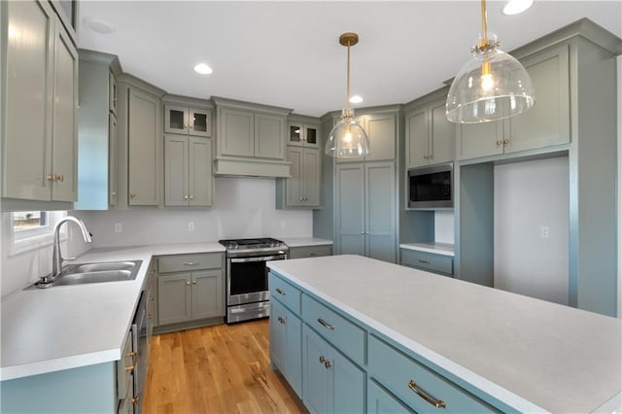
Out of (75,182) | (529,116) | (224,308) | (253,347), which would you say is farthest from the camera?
(224,308)

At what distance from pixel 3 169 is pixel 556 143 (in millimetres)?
3034

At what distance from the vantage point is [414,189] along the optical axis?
3660 mm

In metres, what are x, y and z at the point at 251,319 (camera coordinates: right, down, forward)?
(-0.70, 1.31, 3.47)

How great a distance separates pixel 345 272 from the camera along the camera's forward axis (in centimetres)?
198

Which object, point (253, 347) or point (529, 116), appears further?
point (253, 347)

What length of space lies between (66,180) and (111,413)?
1.03 metres

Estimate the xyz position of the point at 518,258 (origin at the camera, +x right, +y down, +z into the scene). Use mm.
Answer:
(2030, 509, 2912)

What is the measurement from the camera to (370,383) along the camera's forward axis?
4.03ft

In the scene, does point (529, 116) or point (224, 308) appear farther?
point (224, 308)

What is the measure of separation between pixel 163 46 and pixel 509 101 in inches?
94.0

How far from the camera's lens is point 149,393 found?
2.14 metres

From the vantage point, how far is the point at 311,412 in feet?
5.61

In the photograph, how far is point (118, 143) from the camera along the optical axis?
2832 mm

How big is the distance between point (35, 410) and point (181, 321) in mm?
2333

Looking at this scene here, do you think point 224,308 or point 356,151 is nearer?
point 356,151

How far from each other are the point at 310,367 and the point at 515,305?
44.0 inches

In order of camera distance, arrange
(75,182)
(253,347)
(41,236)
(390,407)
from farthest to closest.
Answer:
(253,347) → (41,236) → (75,182) → (390,407)

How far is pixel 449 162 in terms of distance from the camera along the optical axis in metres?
3.16

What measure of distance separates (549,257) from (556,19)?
1.88m

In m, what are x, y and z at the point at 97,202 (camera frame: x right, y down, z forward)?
(-1.79, -0.04, 2.50)

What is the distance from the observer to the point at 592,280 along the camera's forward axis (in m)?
2.15

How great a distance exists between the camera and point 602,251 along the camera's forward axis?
2.20 metres
